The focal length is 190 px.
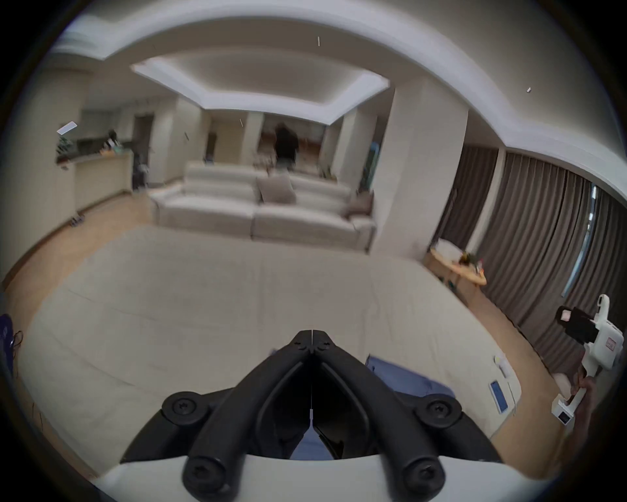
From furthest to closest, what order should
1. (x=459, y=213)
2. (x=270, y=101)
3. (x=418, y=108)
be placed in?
(x=270, y=101)
(x=459, y=213)
(x=418, y=108)

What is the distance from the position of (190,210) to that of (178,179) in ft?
12.706

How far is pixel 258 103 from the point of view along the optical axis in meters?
3.965

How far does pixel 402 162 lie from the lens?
1606 mm

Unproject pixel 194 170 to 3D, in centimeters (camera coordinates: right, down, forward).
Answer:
(-156.4, -106.7, 195.9)

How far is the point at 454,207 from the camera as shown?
2.876m

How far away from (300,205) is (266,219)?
0.620 meters

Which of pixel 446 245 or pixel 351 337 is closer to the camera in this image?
pixel 351 337

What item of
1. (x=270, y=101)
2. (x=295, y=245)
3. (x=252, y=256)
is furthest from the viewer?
(x=270, y=101)

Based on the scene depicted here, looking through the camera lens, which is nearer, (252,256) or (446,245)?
(252,256)

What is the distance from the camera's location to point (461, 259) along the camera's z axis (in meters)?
1.701

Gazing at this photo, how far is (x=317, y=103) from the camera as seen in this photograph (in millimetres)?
3817

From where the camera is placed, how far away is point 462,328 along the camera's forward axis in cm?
62.3

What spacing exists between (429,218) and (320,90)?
347.0 centimetres

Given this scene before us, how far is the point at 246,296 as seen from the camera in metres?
0.570

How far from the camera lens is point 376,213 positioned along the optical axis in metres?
2.042

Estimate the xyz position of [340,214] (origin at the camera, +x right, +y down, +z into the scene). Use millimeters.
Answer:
(333, -461, 2273)

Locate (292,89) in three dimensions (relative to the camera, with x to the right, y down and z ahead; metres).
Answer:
(-0.477, -3.642, 3.087)

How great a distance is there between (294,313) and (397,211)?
1731 millimetres

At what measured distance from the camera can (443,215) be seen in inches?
122.19

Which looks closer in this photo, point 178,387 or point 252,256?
point 178,387

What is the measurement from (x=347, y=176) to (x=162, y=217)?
129.75 inches

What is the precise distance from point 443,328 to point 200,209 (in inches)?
84.37
